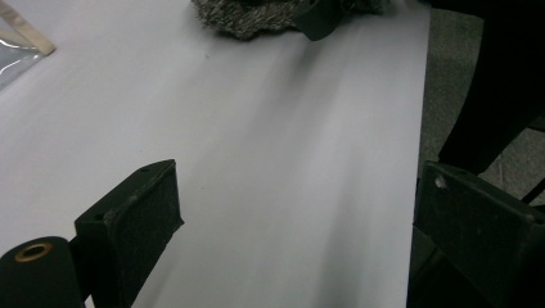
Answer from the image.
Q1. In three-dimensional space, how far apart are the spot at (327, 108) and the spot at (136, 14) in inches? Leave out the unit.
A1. 7.6

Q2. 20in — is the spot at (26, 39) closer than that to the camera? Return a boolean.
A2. True

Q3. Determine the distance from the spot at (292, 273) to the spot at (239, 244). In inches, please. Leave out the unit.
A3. 1.2

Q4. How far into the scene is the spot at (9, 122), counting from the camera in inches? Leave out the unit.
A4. 7.3

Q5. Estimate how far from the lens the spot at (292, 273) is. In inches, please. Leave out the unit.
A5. 5.6

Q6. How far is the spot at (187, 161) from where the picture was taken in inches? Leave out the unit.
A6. 6.8

